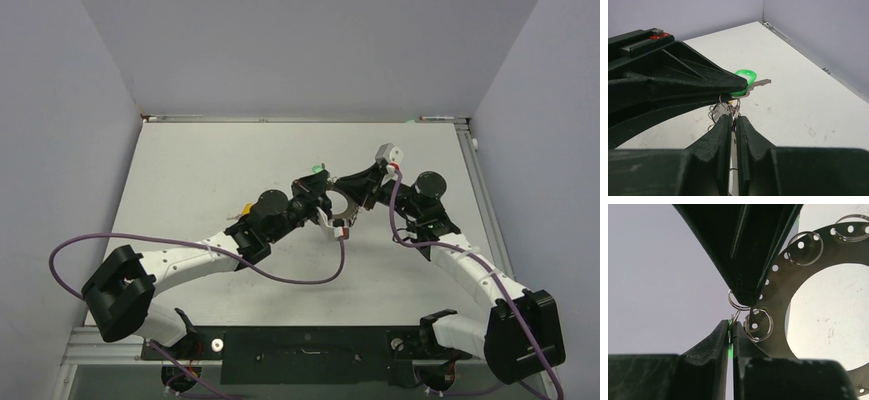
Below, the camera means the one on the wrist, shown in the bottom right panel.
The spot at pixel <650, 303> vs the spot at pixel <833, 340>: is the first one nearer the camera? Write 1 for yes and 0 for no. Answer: 0
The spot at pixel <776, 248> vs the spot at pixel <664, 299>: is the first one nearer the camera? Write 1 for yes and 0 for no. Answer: 1
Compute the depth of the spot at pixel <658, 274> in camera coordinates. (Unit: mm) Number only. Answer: 542
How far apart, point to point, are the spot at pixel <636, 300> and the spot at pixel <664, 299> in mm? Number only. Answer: 79
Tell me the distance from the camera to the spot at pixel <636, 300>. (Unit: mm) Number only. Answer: 527
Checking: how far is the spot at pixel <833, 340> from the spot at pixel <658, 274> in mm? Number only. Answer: 515
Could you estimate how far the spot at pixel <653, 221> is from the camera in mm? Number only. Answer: 537
